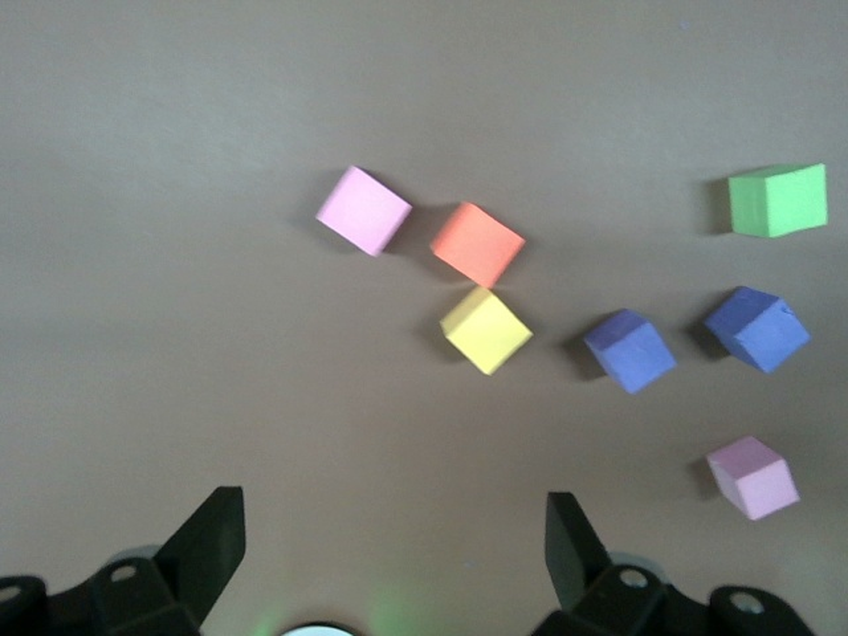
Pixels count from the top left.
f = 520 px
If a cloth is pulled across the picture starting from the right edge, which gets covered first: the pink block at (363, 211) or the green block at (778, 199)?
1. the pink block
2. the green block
2
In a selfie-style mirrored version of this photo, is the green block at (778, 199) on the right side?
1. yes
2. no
2
